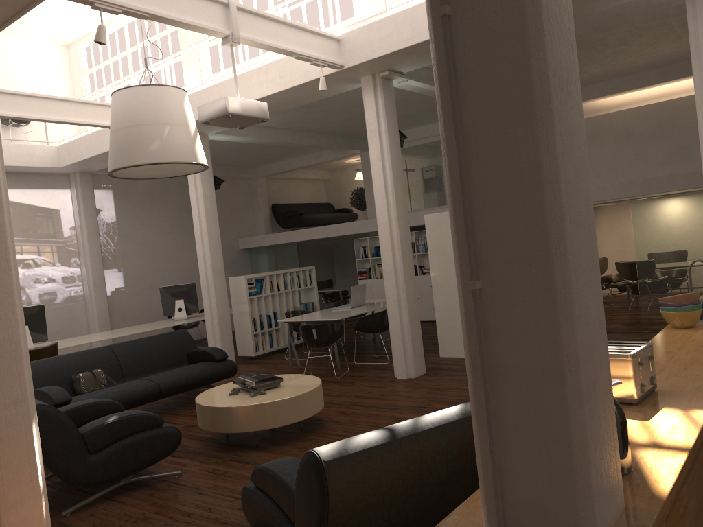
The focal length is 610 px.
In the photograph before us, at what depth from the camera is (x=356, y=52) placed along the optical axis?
30.0 ft

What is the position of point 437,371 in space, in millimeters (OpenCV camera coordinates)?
(1457, 1828, 10293)

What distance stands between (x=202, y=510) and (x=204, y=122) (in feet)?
14.7

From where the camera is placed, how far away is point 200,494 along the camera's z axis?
600 centimetres

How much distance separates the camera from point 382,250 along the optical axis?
32.9 feet

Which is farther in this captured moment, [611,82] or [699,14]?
[611,82]

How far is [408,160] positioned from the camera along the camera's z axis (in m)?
17.2

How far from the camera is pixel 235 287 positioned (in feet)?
44.6

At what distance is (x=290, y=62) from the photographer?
9.96m

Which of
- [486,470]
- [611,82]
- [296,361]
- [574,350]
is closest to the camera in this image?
[574,350]

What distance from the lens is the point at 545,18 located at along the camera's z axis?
1968mm

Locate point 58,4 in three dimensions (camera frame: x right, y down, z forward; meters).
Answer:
(-6.39, -5.64, 13.25)

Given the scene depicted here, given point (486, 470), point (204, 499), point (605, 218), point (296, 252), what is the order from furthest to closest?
point (296, 252)
point (605, 218)
point (204, 499)
point (486, 470)

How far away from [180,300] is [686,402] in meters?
13.3

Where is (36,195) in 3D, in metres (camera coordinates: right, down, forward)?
(-7.83, -1.68, 15.14)

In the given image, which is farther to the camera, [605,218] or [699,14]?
[605,218]

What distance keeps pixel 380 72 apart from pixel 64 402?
22.2 feet

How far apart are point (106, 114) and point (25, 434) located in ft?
25.5

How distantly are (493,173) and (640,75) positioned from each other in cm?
1317

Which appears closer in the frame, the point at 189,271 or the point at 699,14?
the point at 699,14

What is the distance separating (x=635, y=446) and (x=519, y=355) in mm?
1213

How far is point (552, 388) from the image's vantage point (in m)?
2.00

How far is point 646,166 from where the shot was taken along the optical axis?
13.9 meters
